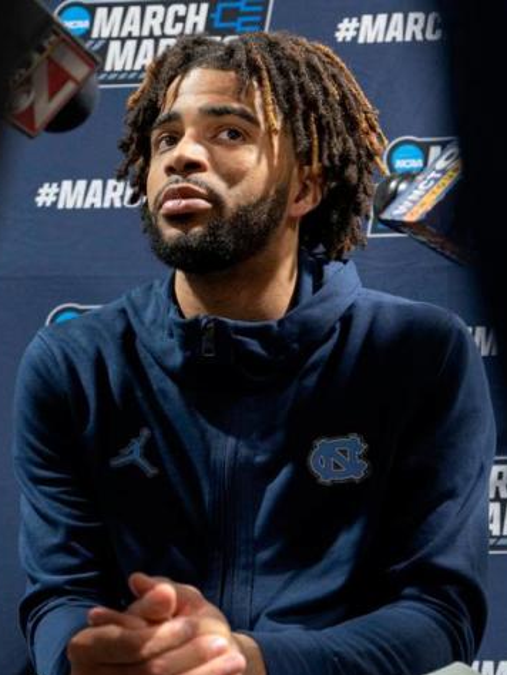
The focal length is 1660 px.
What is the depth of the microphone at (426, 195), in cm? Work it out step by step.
Edge pixels: (450, 140), (450, 261)
True size parallel to the image plane ≈ 15.5 cm
Size in pixels = 261 - 140 = 121 px
Depth = focal length · true size / size in pixels = 1660 · 15.5 / 121 = 212.6 cm
